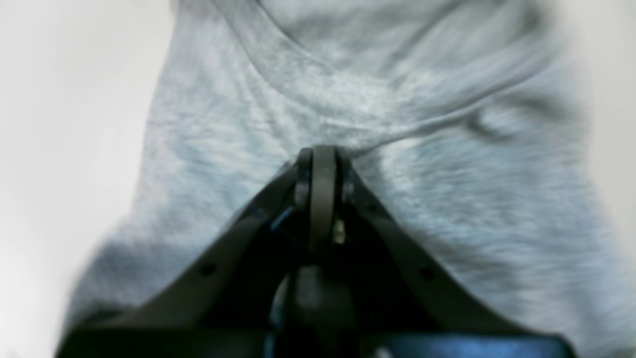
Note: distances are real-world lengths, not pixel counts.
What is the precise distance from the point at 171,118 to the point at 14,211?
7.6 cm

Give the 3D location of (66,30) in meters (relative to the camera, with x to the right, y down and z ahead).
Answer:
(-0.132, -0.078, 0.136)

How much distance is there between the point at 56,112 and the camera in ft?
0.416

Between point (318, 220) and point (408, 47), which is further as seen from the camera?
point (408, 47)

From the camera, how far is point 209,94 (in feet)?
0.481

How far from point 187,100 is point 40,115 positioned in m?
0.064

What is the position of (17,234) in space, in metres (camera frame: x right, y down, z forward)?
(-0.130, 0.022, 0.112)

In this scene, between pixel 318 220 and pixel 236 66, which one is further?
pixel 236 66

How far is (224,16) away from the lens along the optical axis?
0.145 metres

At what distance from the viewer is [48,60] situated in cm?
13.1

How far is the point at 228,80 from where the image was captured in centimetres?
14.6

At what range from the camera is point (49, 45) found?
13.2 centimetres

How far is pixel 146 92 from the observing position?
14.2cm

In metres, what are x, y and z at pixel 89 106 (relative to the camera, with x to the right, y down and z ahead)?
(-0.116, -0.037, 0.132)

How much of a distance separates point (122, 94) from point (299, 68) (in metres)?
0.093

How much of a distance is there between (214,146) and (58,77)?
8.0 cm

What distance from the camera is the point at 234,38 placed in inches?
5.72

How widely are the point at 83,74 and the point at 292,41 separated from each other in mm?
108

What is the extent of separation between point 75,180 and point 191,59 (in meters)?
0.082

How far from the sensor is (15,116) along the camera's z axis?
4.76 inches
